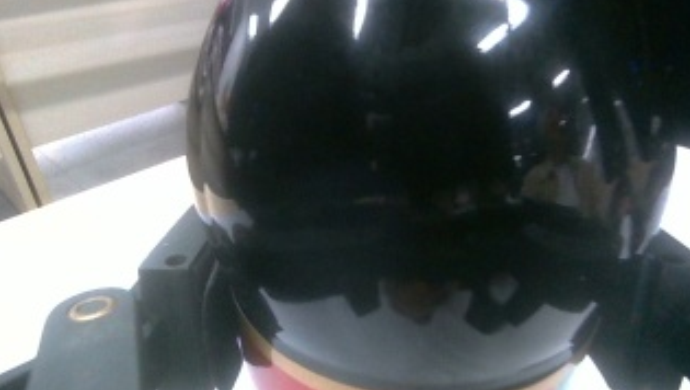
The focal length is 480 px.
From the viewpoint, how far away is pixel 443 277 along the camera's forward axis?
0.060m

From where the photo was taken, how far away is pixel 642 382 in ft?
0.258

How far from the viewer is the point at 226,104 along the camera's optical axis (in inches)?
2.37

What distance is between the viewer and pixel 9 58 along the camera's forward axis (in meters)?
1.165

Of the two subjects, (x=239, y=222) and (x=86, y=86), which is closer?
(x=239, y=222)

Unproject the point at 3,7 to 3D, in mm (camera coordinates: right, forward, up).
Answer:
(-811, 1115, 445)

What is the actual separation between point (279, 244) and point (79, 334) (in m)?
0.029

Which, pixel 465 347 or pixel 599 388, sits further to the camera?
pixel 599 388

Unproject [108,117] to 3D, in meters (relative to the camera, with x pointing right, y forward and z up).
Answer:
(-0.708, 1.420, 0.234)

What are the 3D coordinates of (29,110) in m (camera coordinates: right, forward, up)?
(-0.829, 1.244, 0.222)

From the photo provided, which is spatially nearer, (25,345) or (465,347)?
(465,347)

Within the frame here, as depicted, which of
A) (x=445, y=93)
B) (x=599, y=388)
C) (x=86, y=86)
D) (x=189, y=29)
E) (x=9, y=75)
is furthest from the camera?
(x=189, y=29)

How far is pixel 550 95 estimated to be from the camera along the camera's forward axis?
2.06 inches

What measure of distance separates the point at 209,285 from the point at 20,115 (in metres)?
1.429

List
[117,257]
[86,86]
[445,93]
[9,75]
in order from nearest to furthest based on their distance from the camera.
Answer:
[445,93]
[117,257]
[9,75]
[86,86]

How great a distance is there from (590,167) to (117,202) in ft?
1.243

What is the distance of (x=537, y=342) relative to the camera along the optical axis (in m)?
0.068

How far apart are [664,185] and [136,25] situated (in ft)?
5.062

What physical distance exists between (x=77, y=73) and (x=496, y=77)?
1.492 m

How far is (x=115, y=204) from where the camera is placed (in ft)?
1.217

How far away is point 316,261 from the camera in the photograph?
0.063 m

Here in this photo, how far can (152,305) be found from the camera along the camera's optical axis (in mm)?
76

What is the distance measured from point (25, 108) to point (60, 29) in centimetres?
22.5
